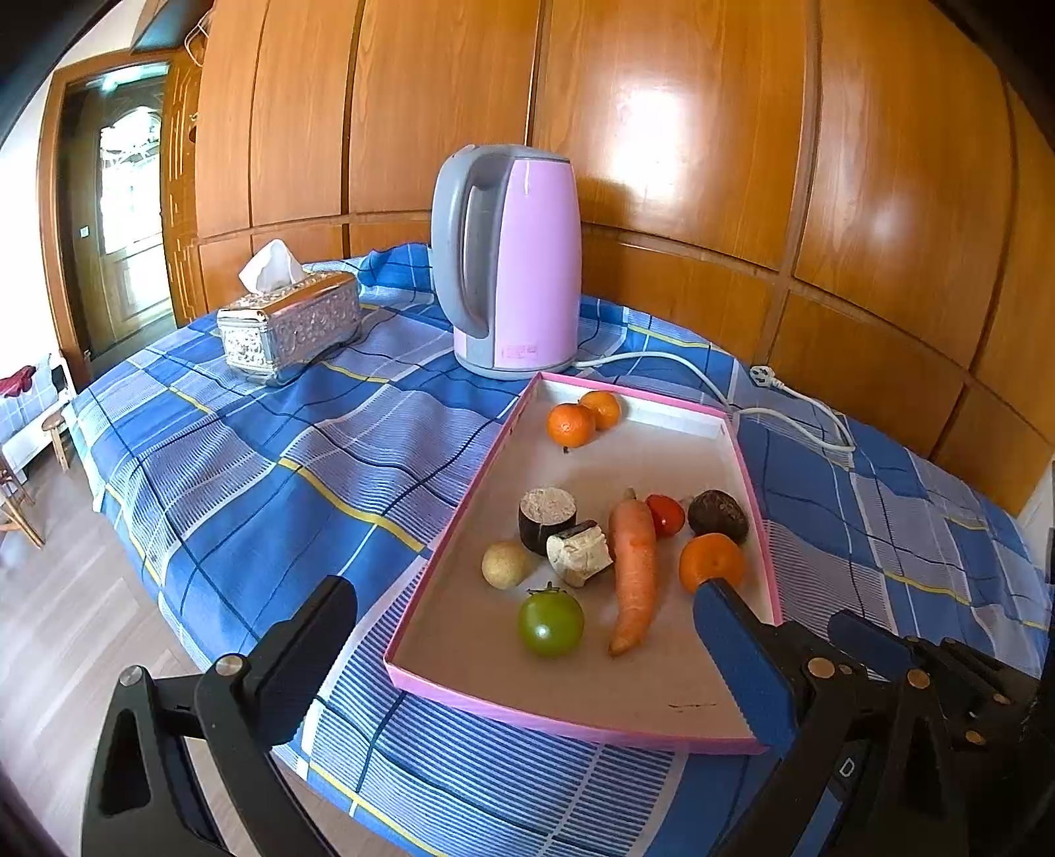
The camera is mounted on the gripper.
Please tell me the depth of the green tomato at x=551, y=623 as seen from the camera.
It's about 17.3 centimeters away.
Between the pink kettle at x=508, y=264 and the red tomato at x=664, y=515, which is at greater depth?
The pink kettle.
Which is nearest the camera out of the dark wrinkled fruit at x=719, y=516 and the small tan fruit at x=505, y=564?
It looks like the small tan fruit is nearer.
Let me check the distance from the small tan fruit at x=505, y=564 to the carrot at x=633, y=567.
Best guess: 7.0 centimeters.
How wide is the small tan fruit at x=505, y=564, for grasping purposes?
About 2.7 centimeters, judging by the image.
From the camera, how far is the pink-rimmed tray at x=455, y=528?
22.3 centimeters, roughly.
